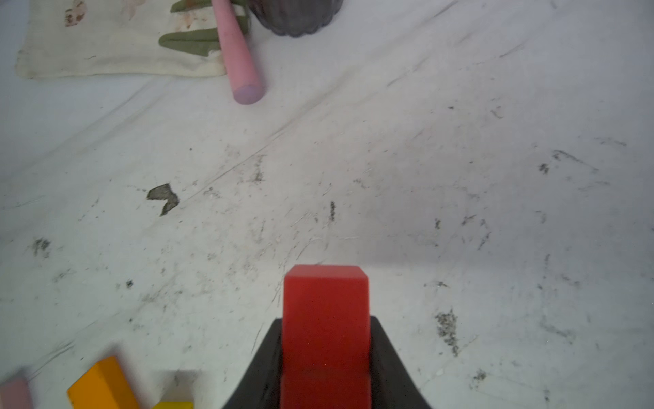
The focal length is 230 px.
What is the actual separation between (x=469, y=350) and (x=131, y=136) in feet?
1.112

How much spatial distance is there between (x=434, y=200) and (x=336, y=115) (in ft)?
0.359

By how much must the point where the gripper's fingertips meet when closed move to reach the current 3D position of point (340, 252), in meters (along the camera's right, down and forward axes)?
(0.015, -0.009, 0.091)

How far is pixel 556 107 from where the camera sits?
19.4 cm

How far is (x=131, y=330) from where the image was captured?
187 mm

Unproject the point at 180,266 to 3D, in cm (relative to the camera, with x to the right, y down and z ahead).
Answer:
(-12.1, 5.5, 19.4)

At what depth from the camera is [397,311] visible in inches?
6.79

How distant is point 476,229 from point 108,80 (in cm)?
37.9

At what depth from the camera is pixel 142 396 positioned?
0.176 metres

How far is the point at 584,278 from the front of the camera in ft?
0.544

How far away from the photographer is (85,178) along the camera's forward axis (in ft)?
0.726

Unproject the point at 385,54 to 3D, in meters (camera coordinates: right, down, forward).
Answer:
(0.059, -0.128, 0.219)

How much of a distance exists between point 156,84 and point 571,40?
0.396 m

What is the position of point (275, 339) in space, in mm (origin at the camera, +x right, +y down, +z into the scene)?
(-17, 46, 80)

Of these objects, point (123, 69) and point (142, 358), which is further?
point (123, 69)

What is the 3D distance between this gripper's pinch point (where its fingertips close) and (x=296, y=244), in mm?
99

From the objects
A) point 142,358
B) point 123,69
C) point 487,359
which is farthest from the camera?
point 123,69

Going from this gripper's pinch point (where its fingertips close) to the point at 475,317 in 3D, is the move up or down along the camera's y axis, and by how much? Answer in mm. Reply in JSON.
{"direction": "down", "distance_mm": 31}

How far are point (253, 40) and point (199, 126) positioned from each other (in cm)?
10.0

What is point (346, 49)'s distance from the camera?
22.4 cm

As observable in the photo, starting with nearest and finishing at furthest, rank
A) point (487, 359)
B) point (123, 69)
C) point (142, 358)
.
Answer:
point (487, 359)
point (142, 358)
point (123, 69)

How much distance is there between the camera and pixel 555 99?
0.641 ft

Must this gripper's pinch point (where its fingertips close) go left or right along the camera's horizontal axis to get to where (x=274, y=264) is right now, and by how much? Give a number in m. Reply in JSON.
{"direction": "left", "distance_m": 0.039}

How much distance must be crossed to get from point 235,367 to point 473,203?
8.68 inches

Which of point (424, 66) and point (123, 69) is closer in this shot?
point (424, 66)

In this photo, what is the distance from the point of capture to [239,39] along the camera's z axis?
21.1 cm
